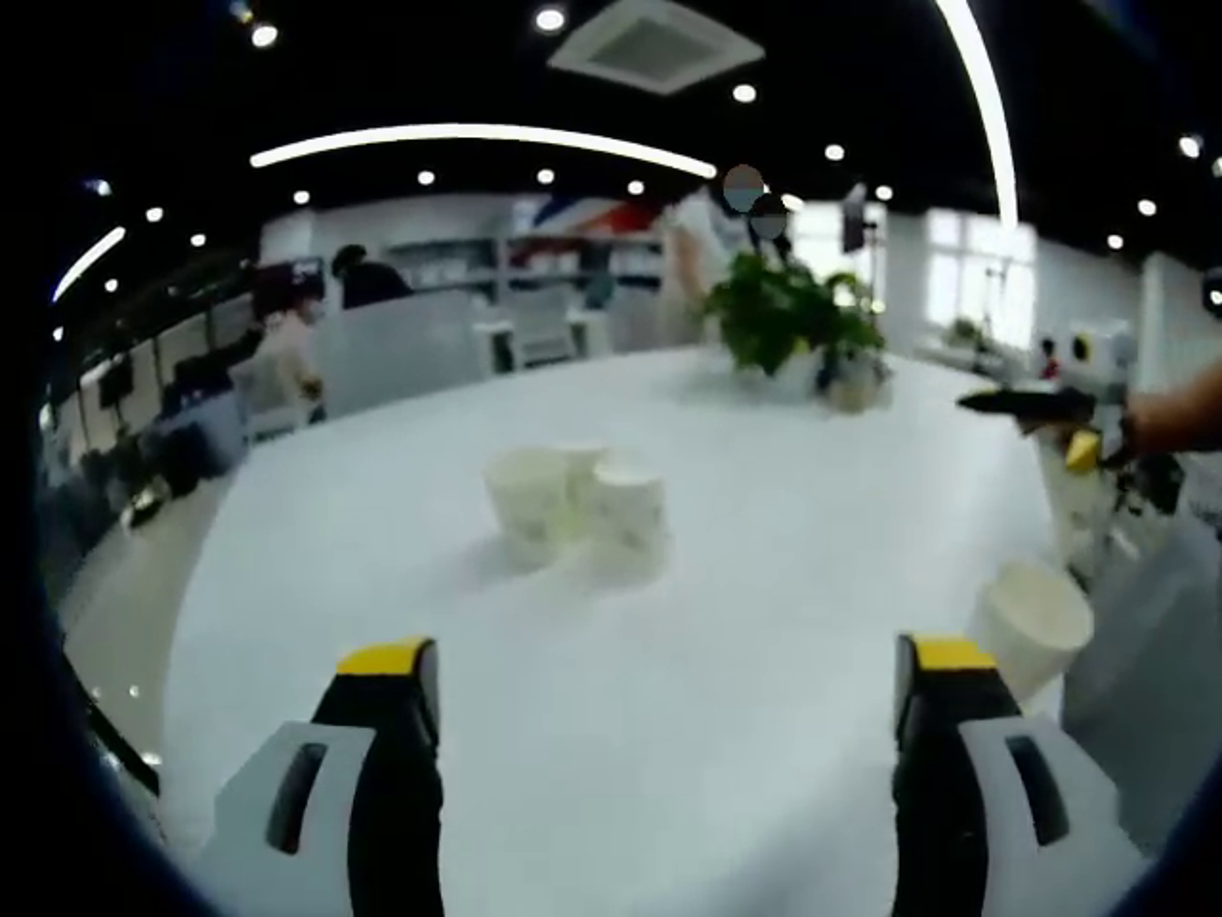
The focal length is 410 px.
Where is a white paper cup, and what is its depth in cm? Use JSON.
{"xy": [527, 478], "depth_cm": 30.0}
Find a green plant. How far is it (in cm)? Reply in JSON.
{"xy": [774, 314], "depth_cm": 67.9}
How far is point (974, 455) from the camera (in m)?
0.548
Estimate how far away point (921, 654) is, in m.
0.081
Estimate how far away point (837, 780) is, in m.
0.151
